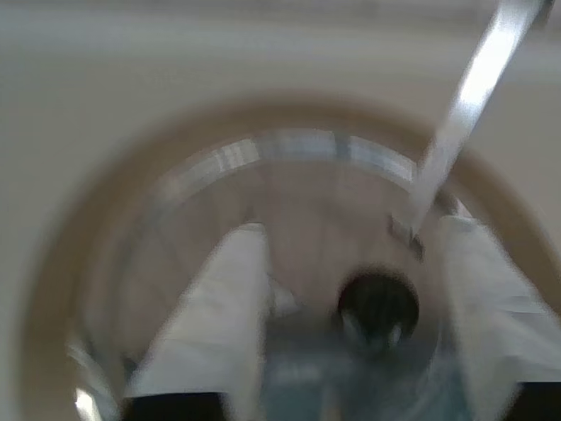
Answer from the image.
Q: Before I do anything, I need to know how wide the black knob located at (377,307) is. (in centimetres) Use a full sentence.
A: The black knob located at (377,307) is approximately 4.4 cm in width.
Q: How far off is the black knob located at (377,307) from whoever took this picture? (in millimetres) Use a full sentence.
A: The range from the camera to the black knob located at (377,307) is 245 mm.
